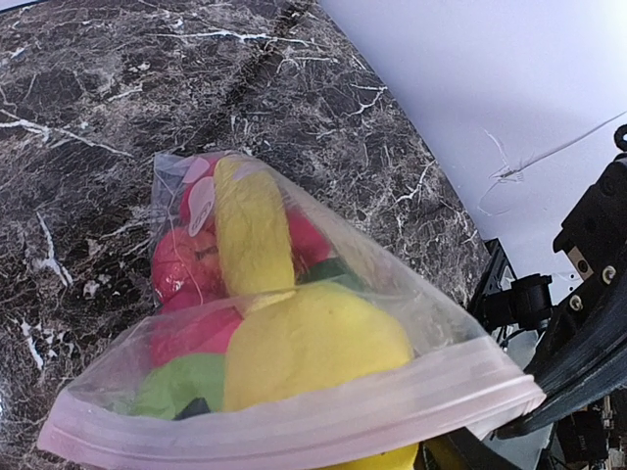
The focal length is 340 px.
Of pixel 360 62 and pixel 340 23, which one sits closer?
pixel 360 62

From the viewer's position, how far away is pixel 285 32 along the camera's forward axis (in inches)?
19.43

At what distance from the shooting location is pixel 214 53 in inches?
15.39

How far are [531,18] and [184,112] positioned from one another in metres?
0.610

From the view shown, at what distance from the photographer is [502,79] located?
0.520 metres

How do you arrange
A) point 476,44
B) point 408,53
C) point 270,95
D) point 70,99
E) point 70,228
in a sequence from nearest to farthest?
point 70,228 → point 70,99 → point 270,95 → point 476,44 → point 408,53

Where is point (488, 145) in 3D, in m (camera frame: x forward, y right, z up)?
(0.604, 0.377, 0.187)

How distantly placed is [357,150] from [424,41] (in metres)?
0.330

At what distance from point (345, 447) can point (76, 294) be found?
0.828ft

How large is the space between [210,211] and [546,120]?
62.7 centimetres

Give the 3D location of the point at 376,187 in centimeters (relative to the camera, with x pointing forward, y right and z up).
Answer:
(47.9, 10.4, 7.1)

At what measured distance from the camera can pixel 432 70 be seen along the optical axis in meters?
0.599

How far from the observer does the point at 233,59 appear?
40.7 cm

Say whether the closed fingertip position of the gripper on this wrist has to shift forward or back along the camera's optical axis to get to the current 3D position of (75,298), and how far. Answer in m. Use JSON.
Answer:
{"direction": "forward", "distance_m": 0.132}

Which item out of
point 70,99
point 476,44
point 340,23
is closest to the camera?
point 70,99

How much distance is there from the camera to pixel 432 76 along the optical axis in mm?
605

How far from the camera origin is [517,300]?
45.8 cm

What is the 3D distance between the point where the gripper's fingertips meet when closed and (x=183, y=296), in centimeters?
15.6

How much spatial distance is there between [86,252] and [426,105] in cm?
66.5

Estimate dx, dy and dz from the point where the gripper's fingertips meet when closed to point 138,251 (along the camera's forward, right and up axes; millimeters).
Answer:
(176, -147, 41)

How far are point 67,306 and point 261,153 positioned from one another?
0.262 meters

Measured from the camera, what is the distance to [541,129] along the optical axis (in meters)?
0.515

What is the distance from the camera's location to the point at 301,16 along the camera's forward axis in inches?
21.34

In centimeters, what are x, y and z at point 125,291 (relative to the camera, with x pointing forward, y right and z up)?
(25.1, -15.0, -4.6)

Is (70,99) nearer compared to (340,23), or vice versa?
(70,99)

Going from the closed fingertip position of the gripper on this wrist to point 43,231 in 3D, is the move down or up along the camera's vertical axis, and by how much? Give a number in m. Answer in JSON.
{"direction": "up", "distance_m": 0.058}

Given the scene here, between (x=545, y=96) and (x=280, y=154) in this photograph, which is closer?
(x=280, y=154)
